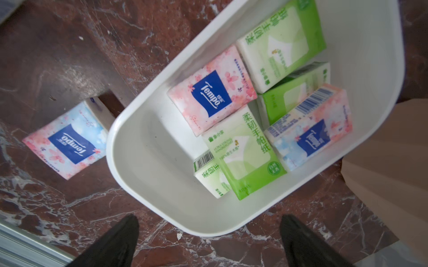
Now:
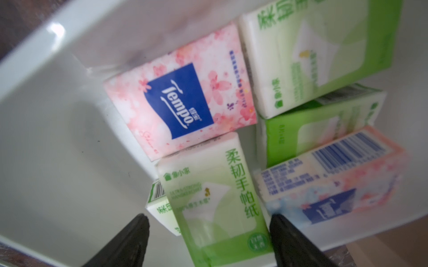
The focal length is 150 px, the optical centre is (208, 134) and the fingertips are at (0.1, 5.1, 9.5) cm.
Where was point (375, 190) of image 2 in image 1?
[337, 119]
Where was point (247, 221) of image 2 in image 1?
[264, 155]
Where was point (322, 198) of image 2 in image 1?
[306, 130]
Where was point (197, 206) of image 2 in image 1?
[231, 153]
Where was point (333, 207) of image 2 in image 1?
[315, 137]
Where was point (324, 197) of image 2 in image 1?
[306, 129]
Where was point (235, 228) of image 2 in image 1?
[258, 162]
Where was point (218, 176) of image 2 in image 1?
[241, 131]
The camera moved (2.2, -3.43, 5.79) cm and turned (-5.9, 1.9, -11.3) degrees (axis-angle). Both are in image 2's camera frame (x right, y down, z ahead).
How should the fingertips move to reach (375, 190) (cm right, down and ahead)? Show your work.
In image 1: (337, 119)
Lens distortion: small
With the camera's turn undone = (337, 119) rotated by (5.9, -1.9, 11.3) degrees = (331, 129)
Disparity in y = 129 - 190 = -61 px
Pixels from centre = 129 - 134 = -5 px
Depth = (focal length × move down - pixels from centre × move ahead) / disparity = (150 × (-3.43) - (-5) × 5.79) / (-61) = (-514.5 - (-28.95)) / (-61) = -485.55 / (-61) = 8.0 cm
Right of the camera ≈ 9.0 cm
Down from the camera ≈ 2.8 cm
From the fingertips = (right, down, depth) - fingertips = (9.0, 2.8, 8.0) - (0.1, 5.1, 9.5) = (8.9, -2.3, -1.5) cm
Would the fingertips close on that exact spot? no
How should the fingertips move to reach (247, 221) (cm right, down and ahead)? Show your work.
In image 1: (264, 155)
Lens distortion: small
With the camera's turn undone = (264, 155) rotated by (5.9, -1.9, 11.3) degrees = (254, 149)
Disparity in y = 149 - 221 = -72 px
Pixels from centre = 149 - 134 = 15 px
Depth = (focal length × move down - pixels from centre × move ahead) / disparity = (150 × (-3.43) - 15 × 5.79) / (-72) = (-514.5 - 86.85) / (-72) = -601.35 / (-72) = 8.4 cm
Right of the camera ≈ 2.2 cm
Down from the camera ≈ 4.5 cm
From the fingertips = (right, down, depth) - fingertips = (2.2, 4.5, 8.4) - (0.1, 5.1, 9.5) = (2.1, -0.6, -1.1) cm
Would the fingertips close on that exact spot? maybe
